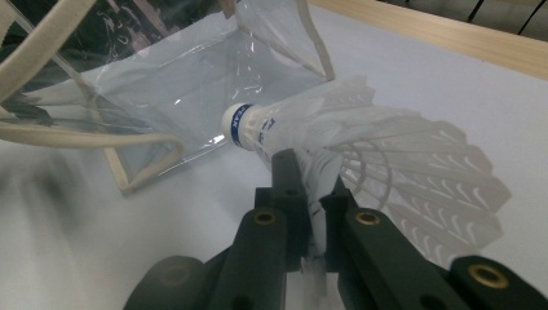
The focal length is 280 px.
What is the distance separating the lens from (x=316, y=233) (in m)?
0.080

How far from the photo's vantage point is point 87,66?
362 mm

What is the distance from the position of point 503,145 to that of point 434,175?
4.53 inches

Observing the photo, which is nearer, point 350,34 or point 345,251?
point 345,251

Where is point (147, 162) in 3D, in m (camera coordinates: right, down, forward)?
(-0.120, 0.007, 0.268)

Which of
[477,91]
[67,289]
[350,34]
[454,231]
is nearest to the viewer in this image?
[454,231]

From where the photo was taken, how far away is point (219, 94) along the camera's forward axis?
330 mm

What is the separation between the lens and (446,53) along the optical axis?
30.3 cm

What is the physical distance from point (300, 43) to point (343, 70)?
0.076 metres

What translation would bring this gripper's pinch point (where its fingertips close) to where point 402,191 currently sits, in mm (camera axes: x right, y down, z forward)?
(66, 15, 50)

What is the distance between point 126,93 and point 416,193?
36.2 centimetres

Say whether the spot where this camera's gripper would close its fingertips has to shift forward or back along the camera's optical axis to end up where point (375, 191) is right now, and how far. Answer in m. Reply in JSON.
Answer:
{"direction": "forward", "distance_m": 0.055}

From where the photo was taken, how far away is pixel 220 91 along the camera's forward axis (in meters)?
0.335

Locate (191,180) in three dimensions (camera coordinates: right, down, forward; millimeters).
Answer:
(-74, 23, 256)

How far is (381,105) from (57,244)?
0.318 m

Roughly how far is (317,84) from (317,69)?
23 millimetres

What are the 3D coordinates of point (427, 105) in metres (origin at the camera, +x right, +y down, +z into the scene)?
(0.144, -0.046, 0.262)

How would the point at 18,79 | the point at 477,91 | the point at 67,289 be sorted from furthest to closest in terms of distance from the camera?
the point at 477,91, the point at 67,289, the point at 18,79

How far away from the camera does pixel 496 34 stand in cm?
34.4

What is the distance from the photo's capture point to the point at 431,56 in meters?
0.305

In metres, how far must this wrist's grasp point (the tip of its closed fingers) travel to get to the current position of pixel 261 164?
0.142

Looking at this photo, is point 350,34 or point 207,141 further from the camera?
point 350,34

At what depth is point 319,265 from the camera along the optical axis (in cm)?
8.0

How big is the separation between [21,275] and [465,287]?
0.995 ft

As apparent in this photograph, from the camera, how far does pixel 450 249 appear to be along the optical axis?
15.1 cm

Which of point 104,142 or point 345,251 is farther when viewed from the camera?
point 104,142

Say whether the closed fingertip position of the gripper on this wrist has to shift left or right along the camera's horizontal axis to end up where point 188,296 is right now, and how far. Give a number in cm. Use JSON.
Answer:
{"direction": "left", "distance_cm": 2.4}
